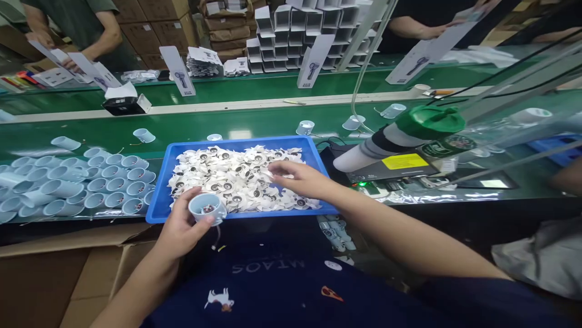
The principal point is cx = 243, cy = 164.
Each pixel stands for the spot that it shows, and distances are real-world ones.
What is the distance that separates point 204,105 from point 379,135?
2.372ft

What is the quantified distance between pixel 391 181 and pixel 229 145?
1.588 feet

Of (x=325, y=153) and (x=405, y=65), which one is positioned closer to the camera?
(x=325, y=153)

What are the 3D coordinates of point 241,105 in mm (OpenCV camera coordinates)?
(-12, -381, 696)

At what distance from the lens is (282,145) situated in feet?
1.583

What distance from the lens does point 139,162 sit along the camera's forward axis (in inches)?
18.80

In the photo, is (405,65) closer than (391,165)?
No

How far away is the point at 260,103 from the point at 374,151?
1.927 ft

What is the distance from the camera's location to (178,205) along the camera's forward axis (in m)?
0.232

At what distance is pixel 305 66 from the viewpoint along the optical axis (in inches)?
26.38

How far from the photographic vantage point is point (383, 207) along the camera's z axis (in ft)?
0.696

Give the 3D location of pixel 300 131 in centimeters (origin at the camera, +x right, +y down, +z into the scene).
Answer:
(21.6, -17.3, 55.1)

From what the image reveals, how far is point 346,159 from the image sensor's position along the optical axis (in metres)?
0.323

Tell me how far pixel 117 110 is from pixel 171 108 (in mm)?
238

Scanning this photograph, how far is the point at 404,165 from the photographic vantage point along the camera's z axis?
0.394 m

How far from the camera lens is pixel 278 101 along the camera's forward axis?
69.0 centimetres

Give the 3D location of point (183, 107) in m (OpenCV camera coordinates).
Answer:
(-0.309, -0.384, 0.723)

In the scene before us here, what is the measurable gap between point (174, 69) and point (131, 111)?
323 millimetres

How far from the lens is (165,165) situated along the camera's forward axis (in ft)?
1.358

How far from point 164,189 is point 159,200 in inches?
1.58
